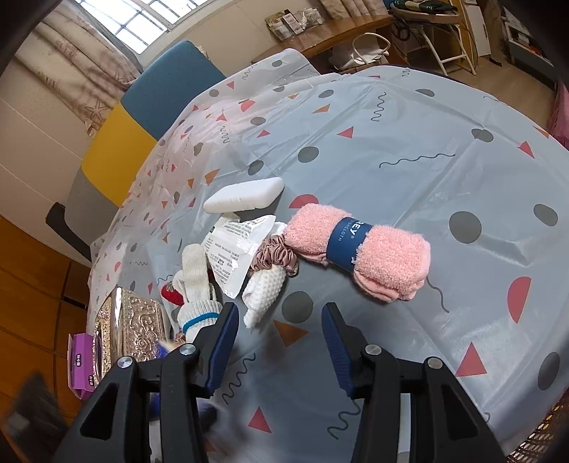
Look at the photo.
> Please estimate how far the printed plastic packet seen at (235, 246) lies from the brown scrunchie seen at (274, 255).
~4.7 cm
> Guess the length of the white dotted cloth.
~5.8 cm
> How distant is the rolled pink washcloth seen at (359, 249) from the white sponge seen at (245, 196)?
~15.2 cm
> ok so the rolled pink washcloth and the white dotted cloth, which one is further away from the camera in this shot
The white dotted cloth
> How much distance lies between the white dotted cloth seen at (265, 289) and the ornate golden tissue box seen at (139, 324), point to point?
~19.2 cm
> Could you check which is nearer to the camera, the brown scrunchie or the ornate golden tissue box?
The brown scrunchie
